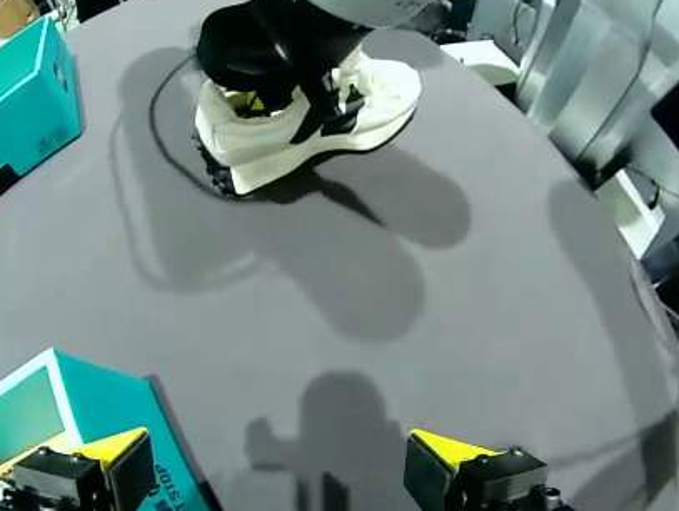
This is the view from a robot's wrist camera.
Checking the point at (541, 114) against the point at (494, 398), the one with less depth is the point at (494, 398).
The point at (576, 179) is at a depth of 43.3 cm.
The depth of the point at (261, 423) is 26.8 cm.
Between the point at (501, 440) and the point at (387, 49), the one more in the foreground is the point at (501, 440).
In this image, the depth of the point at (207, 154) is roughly 34.0 cm.
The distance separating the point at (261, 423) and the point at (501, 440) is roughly 22.5 cm.
